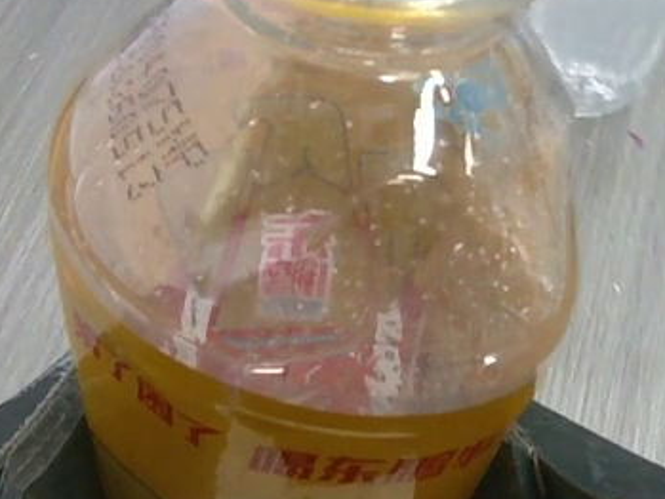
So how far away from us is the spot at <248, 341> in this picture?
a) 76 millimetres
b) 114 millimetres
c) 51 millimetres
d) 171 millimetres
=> a) 76 millimetres
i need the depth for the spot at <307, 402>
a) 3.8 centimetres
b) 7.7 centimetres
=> b) 7.7 centimetres
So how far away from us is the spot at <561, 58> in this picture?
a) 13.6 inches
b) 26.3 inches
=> a) 13.6 inches
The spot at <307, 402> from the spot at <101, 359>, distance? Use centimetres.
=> 2.5 centimetres
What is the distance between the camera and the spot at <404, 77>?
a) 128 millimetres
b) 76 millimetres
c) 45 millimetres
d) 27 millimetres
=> b) 76 millimetres
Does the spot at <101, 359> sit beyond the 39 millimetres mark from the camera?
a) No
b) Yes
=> b) Yes
